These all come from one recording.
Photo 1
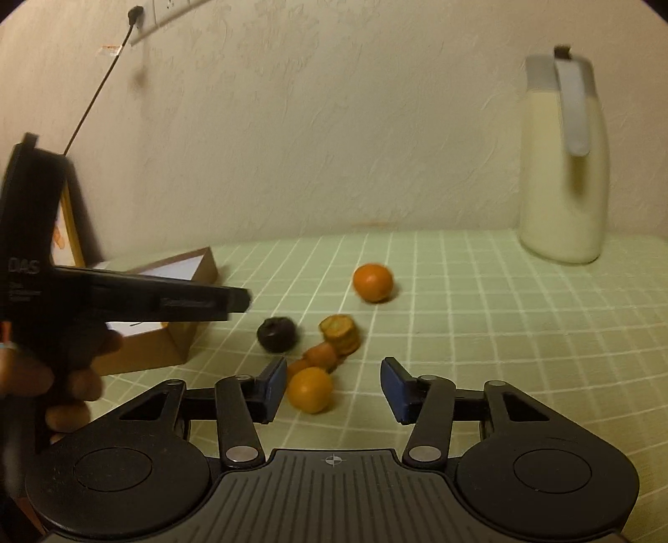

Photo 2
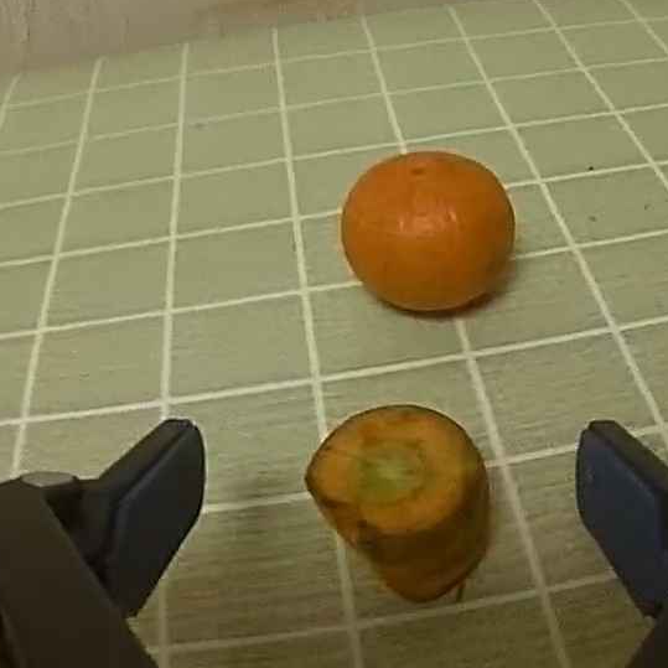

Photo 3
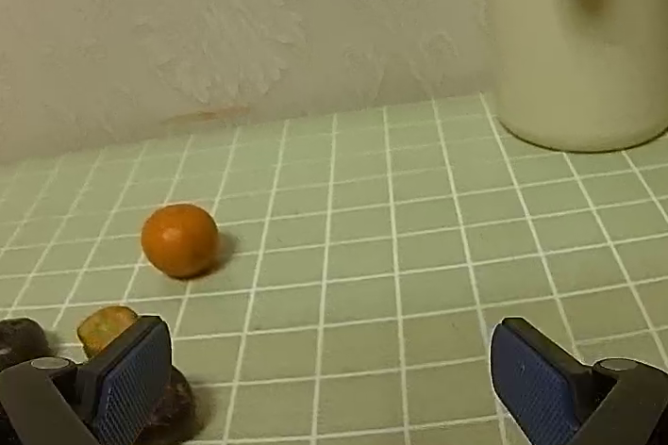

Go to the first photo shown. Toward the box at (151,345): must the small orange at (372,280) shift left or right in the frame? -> left
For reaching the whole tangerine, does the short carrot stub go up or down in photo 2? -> up
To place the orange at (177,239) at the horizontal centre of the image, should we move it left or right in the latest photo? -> right
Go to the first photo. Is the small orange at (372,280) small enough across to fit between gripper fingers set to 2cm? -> No
